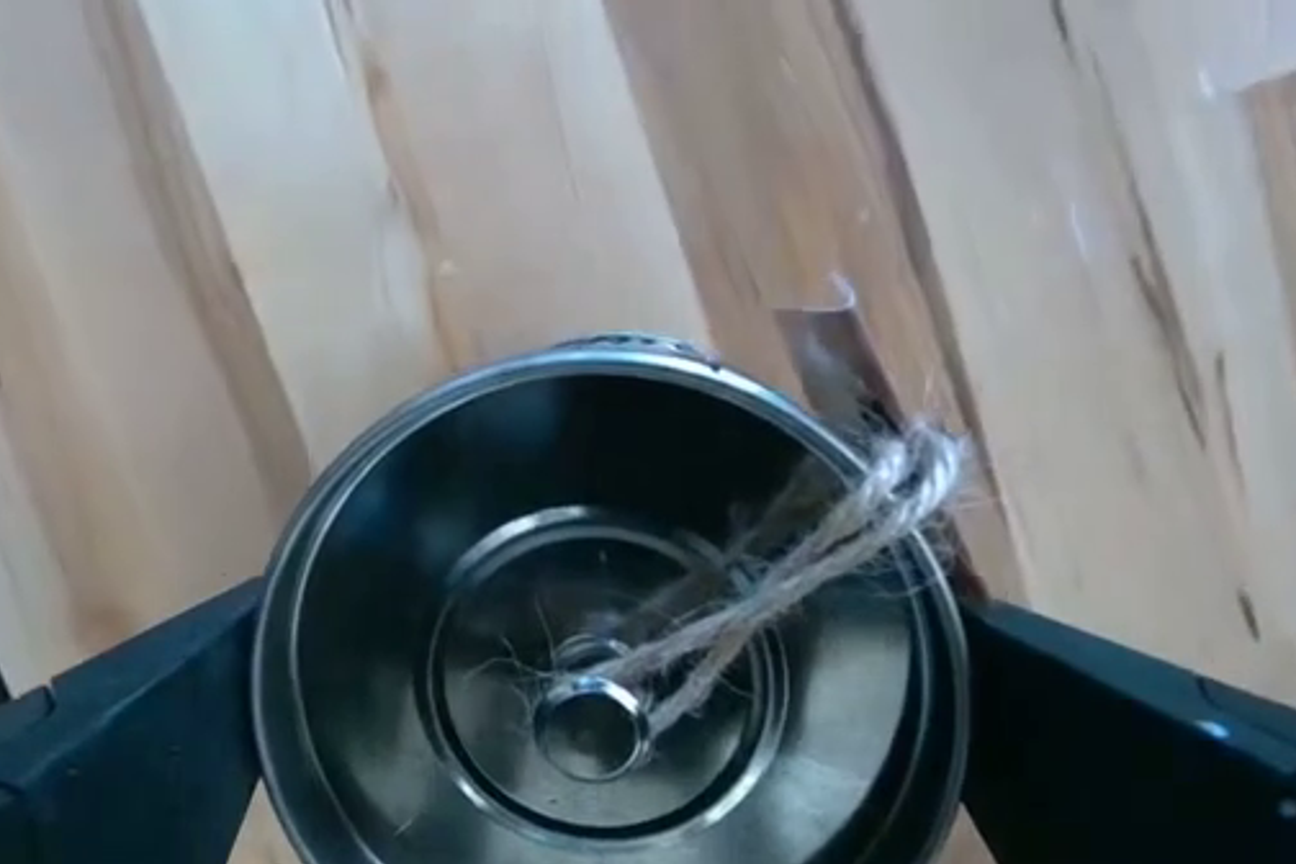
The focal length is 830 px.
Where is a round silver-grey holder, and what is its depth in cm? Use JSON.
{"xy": [489, 801], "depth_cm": 10.3}
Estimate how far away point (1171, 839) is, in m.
0.067
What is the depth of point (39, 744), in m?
0.063
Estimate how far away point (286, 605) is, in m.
0.094
